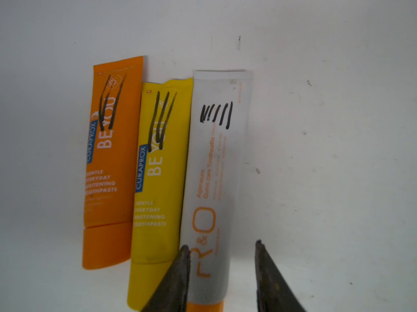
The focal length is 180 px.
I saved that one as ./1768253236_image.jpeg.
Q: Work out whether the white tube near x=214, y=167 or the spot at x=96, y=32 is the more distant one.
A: spot at x=96, y=32
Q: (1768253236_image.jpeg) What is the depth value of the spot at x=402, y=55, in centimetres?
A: 14.4
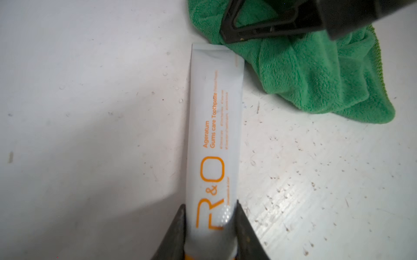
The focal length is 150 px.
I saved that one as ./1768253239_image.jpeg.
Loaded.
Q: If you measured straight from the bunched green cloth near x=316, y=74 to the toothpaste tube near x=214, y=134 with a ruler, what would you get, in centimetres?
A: 8.7
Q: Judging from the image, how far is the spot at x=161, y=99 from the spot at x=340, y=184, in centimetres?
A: 15.4
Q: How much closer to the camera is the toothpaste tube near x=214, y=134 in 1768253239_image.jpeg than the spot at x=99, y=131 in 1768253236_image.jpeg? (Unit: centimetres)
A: 3.0
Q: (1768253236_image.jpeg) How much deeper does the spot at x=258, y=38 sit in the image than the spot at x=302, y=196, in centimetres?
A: 2.9
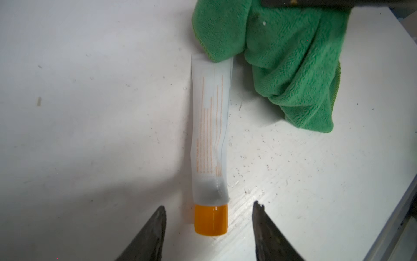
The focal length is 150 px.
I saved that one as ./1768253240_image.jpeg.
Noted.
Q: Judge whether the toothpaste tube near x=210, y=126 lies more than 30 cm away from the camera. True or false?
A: false
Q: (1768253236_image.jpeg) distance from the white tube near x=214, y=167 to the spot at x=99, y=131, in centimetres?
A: 8.8
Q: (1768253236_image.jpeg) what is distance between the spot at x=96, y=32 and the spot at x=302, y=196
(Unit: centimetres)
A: 23.5
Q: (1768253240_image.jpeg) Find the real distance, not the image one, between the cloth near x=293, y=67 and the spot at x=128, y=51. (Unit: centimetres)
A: 15.9
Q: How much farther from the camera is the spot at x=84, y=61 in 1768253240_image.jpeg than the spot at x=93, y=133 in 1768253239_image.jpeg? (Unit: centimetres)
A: 3.1
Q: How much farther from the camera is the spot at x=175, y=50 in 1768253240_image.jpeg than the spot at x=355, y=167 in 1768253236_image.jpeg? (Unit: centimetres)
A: 3.7
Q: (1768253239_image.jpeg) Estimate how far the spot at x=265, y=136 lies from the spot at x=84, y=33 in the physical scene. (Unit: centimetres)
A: 18.4
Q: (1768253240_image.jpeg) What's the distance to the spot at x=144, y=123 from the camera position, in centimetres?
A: 13.9
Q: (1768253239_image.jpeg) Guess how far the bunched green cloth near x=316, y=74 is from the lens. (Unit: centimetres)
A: 10.9
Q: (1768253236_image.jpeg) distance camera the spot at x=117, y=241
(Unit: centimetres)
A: 11.4
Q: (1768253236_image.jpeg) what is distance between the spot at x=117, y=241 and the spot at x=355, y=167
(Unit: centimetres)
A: 17.8
